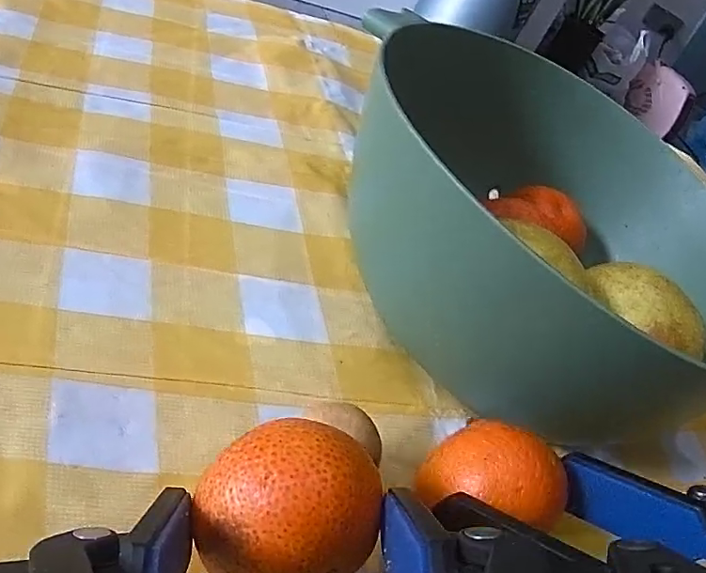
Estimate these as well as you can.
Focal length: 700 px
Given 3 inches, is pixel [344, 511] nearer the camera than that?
no
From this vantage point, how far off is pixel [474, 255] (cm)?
I'd estimate 19.4 centimeters.
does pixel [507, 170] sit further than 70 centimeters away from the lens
no
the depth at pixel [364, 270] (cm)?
Looks like 25.2 centimeters.
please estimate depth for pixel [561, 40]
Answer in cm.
Around 192.6 centimeters.
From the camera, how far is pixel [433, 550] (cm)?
That's 10.9 centimeters.
